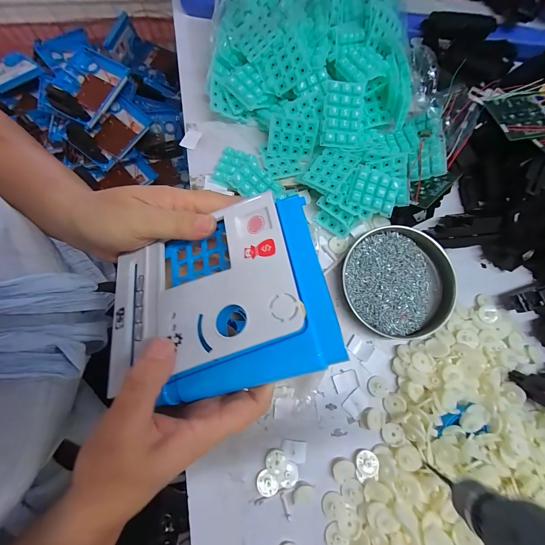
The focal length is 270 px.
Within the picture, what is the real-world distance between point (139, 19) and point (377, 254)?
102.2 centimetres

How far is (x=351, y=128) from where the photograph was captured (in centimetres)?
33.9

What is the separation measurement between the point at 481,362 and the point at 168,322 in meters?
0.34

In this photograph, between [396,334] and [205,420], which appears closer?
[205,420]

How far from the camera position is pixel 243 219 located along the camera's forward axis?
0.672 feet

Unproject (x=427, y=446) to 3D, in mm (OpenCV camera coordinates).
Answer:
(164, 185, 291)

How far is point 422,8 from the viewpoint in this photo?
44.0cm

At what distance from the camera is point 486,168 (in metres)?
0.35

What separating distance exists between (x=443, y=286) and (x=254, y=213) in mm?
286

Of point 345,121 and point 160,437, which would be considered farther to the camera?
point 345,121

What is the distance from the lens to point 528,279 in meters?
0.37

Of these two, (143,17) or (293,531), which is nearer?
(293,531)

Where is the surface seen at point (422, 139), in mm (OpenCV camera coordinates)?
(198, -175, 361)

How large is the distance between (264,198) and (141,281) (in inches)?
4.54

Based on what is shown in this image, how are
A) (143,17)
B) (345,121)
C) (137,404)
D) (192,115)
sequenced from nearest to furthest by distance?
1. (137,404)
2. (345,121)
3. (192,115)
4. (143,17)

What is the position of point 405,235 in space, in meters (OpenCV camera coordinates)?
(0.173, -0.048, 0.356)

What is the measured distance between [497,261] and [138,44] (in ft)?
3.72

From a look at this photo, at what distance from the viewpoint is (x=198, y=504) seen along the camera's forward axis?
28.0 cm

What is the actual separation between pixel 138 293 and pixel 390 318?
0.895ft

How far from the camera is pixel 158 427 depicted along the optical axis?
0.17 metres

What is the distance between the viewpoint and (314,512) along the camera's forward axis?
0.28 meters

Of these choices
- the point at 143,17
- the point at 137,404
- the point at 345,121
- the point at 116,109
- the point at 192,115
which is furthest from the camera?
the point at 143,17

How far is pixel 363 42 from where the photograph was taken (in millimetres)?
362
